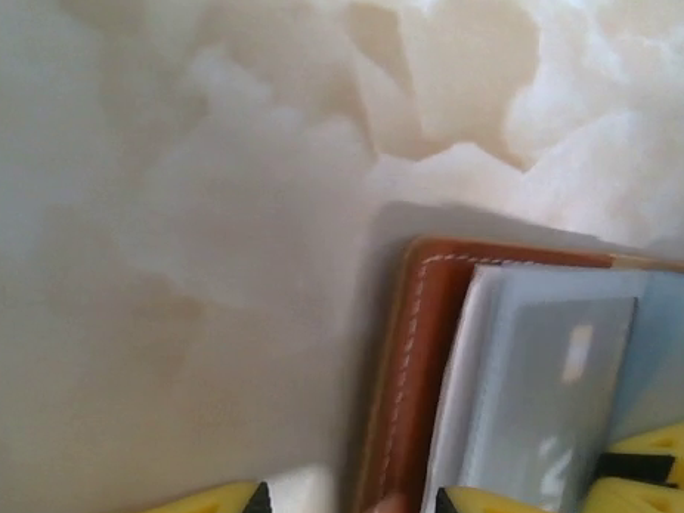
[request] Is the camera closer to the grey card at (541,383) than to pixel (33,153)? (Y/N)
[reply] N.
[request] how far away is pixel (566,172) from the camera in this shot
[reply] About 11.4 centimetres.
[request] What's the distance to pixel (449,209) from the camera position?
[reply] About 9.9 centimetres.
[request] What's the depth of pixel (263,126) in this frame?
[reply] About 7.7 centimetres.
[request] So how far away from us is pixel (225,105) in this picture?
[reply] About 7.4 centimetres.
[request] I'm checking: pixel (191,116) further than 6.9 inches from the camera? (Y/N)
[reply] N.
